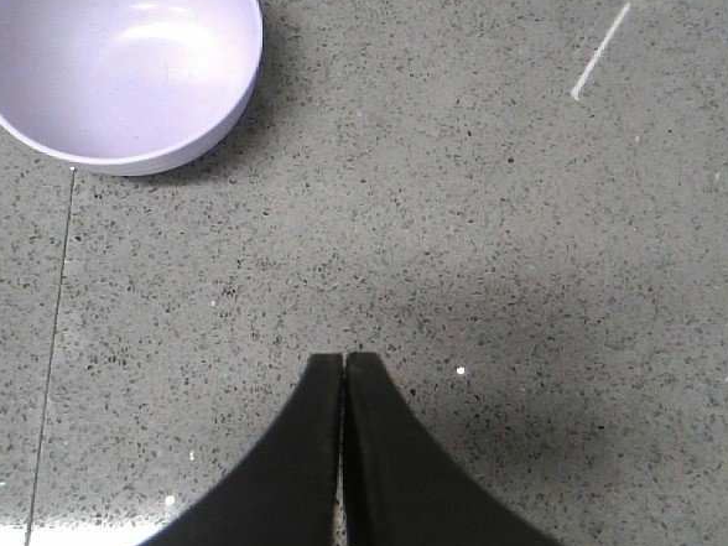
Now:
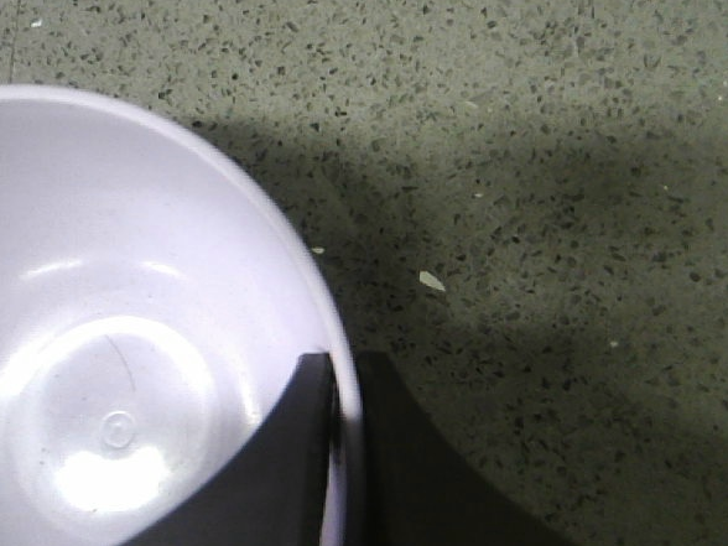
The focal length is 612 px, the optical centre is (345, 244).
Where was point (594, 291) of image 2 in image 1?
[373, 78]
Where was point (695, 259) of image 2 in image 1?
[412, 67]
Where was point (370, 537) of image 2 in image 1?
on the gripper
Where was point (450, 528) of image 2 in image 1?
on the gripper
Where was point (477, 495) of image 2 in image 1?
on the gripper
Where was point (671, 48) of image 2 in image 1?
out of view
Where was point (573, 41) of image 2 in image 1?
out of view
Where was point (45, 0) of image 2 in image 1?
out of view
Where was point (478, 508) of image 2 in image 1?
on the gripper
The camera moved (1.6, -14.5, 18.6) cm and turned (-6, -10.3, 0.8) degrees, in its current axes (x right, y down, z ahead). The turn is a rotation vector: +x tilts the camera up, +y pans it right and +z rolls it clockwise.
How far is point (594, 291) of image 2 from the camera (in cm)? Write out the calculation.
Same point in image 1: (373, 78)
Lens distortion: small
Corrected for the turn = (373, 78) rotated by (6, 10.3, -0.8) degrees = (486, 0)
Parallax in y = 0 - 291 = -291 px
Pixels from centre = 0 - 244 = -244 px
Depth = (focal length * move down - pixels from centre * move ahead) / parallax = (612 * (-14.5) - (-244) * 18.6) / (-291) = (-8874 - (-4538.4)) / (-291) = -4335.6 / (-291) = 14.9 cm
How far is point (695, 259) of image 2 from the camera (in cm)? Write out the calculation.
Same point in image 1: (412, 67)
Lens distortion: small
Corrected for the turn = (412, 67) rotated by (6, 10.3, -0.8) degrees = (529, -15)
Parallax in y = -15 - 259 = -274 px
Pixels from centre = -15 - 244 = -259 px
Depth = (focal length * move down - pixels from centre * move ahead) / parallax = (612 * (-14.5) - (-259) * 18.6) / (-274) = (-8874 - (-4817.4)) / (-274) = -4056.6 / (-274) = 14.8 cm
